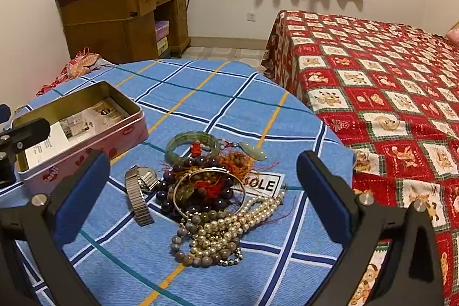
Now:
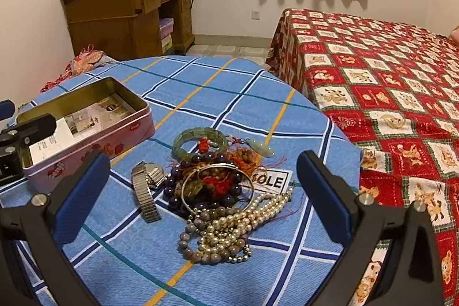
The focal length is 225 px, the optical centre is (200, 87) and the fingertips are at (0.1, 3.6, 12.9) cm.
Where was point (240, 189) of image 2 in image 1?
[231, 193]
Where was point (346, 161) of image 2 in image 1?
[339, 165]
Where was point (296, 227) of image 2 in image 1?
[288, 231]
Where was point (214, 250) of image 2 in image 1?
[206, 253]
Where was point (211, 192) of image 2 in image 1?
[203, 196]
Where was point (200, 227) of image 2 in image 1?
[192, 230]
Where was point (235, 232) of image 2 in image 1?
[227, 235]
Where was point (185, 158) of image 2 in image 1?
[178, 162]
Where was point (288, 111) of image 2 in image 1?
[281, 114]
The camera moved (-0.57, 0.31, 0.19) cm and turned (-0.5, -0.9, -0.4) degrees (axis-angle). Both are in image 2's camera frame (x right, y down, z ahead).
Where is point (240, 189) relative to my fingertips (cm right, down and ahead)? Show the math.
Same point in image 1: (231, 193)
Lens distortion: too large to triangulate
Estimated depth: about 20.7 cm
Right of the camera: about 3.9 cm
Down from the camera: about 10.2 cm
Offset = (right, down, depth) - fingertips = (3.9, 10.2, 20.7) - (0.1, 3.6, 12.9) = (3.8, 6.6, 7.8) cm
Between the fingers? no
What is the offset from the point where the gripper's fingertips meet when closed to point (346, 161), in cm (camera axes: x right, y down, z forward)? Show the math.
Same point in image 1: (339, 165)
Lens distortion: too large to triangulate
Estimated depth: about 20.3 cm
Right of the camera: about 16.4 cm
Down from the camera: about 8.3 cm
Offset = (right, down, depth) - fingertips = (16.4, 8.3, 20.3) - (0.1, 3.6, 12.9) = (16.3, 4.7, 7.4) cm
Between the fingers? no
